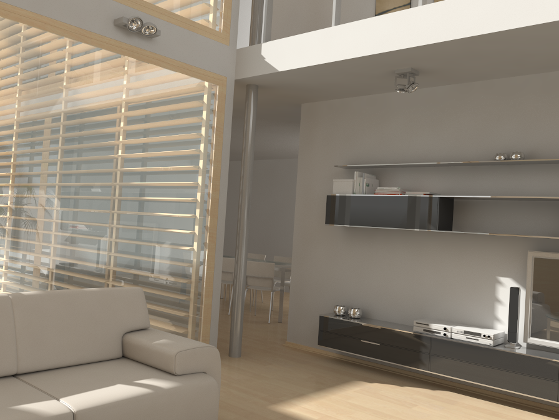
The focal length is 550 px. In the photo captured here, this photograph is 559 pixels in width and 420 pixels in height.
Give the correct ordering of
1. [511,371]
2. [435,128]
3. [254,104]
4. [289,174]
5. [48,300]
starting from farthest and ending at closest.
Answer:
[289,174] → [254,104] → [435,128] → [511,371] → [48,300]

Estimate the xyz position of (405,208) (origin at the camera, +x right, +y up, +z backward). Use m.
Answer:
(1.13, 0.01, -4.96)

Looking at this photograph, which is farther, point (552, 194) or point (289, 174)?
point (289, 174)

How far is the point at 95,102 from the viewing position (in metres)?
4.27

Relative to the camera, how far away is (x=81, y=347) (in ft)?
10.6

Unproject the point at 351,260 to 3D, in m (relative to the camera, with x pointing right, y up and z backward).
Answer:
(0.74, -0.52, -5.66)

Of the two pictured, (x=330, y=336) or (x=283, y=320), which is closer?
(x=330, y=336)

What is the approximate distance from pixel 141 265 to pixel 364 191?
218 centimetres

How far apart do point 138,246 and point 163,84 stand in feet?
4.59

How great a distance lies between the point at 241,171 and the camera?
5.50 m

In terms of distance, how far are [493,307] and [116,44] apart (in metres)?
3.78

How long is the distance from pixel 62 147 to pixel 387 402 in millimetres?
3127

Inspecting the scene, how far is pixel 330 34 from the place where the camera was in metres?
4.63

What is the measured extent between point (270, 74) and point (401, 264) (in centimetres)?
217

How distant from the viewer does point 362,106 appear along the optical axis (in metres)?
5.69

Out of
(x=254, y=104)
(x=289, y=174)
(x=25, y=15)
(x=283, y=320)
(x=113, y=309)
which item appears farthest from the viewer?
(x=289, y=174)

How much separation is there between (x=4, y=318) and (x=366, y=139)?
379 cm

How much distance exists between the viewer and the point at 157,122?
4708mm

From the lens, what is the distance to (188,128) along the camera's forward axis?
4967 millimetres

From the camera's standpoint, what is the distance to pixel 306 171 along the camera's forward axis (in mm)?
6119

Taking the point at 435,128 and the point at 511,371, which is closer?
the point at 511,371

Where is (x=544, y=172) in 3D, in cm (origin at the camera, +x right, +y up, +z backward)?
(215, 30, -449)

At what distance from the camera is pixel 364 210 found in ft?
17.2
